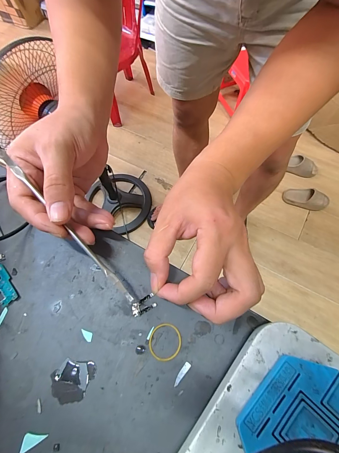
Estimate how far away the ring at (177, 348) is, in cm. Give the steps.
Endpoints: (165, 323), (165, 362)
Actual size ≈ 3.3 cm
Apparent size = 362 - 323 = 39 px
Focal length ≈ 240 px
Distance = focal length * actual size / apparent size = 240 * 3.3 / 39 = 20.3 cm
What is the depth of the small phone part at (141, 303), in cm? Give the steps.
Endpoints: (131, 308), (154, 294)
Actual size ≈ 2.5 cm
Apparent size = sqrt((154 - 131)^2 + (308 - 294)^2) = 27 px
Distance = focal length * actual size / apparent size = 240 * 2.5 / 27 = 22.2 cm
